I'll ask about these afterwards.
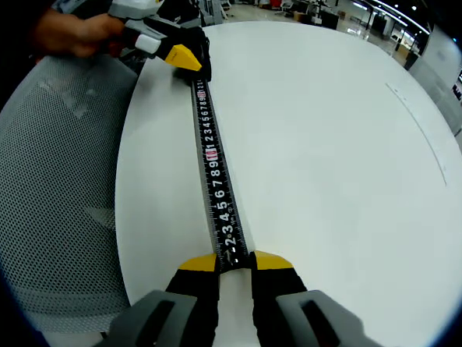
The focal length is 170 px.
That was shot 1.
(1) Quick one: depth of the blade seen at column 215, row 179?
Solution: It's roughly 0.144 m from the lens.
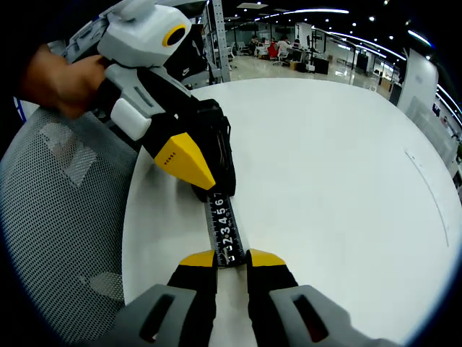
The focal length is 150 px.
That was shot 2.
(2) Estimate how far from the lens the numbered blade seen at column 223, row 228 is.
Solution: The camera is 0.124 m from the numbered blade seen at column 223, row 228.
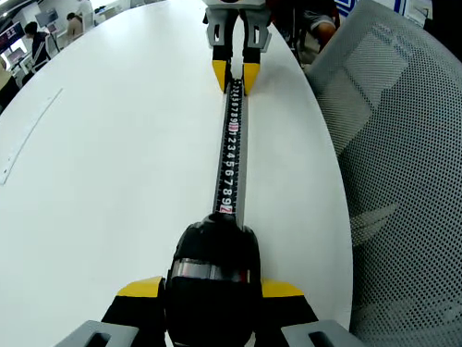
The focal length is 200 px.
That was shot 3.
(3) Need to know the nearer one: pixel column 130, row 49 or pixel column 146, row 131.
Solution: Pretty sure it's pixel column 146, row 131.
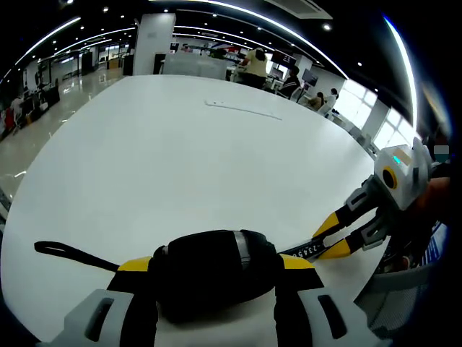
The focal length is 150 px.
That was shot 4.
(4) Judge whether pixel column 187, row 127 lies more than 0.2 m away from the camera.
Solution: yes
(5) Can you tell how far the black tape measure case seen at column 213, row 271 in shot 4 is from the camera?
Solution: That's 0.073 m.
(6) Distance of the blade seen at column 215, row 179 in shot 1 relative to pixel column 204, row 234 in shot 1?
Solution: Best guess: 0.049 m.
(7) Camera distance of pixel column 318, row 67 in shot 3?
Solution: The camera is 0.294 m from pixel column 318, row 67 in shot 3.
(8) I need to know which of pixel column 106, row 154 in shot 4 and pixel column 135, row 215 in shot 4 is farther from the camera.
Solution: Pixel column 106, row 154 in shot 4 is the farther one.
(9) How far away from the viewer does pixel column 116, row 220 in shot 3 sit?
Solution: It's about 0.175 m away.
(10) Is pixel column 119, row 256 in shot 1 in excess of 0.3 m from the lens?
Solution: no
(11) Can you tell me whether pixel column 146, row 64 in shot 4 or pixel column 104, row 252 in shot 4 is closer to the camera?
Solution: Pixel column 104, row 252 in shot 4 is the nearer one.
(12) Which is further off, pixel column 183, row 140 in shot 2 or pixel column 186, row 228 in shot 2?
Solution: That's pixel column 186, row 228 in shot 2.
